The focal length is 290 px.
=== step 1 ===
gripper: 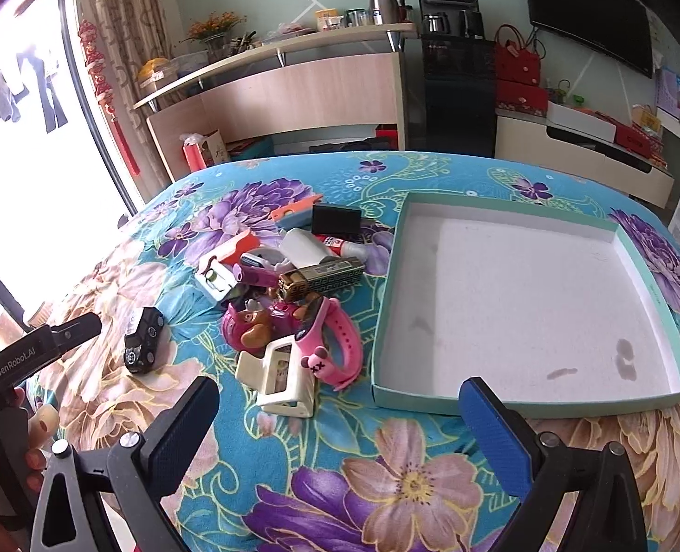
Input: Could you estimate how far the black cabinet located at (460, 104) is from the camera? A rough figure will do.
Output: 102 centimeters
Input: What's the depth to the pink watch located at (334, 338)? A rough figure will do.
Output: 22 centimeters
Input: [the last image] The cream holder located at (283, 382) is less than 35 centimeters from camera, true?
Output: Yes
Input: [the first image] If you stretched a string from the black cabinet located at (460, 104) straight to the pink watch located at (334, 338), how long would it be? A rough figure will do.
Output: 126 centimeters
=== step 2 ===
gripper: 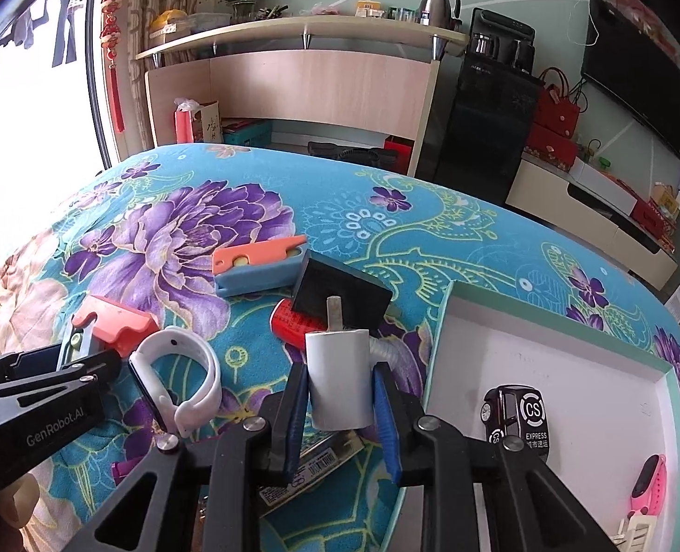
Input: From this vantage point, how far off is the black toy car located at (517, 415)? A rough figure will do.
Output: 11 centimeters
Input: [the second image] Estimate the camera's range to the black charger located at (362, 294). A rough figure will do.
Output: 15 centimeters
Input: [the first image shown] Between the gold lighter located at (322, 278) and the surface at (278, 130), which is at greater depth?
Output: The surface at (278, 130)
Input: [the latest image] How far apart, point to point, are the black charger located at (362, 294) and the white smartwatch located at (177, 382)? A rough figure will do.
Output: 12 centimeters
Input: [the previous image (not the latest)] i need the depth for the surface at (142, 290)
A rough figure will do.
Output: 30 centimeters
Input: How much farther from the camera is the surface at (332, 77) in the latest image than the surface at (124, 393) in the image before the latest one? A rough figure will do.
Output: 92 centimeters
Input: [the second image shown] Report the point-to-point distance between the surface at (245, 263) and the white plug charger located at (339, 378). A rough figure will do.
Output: 11 centimeters
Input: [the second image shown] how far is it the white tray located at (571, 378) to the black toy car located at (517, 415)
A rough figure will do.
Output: 10 centimeters
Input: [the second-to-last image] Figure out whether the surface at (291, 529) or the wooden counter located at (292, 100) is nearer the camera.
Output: The surface at (291, 529)
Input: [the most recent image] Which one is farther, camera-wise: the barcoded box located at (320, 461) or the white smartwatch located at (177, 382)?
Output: The white smartwatch
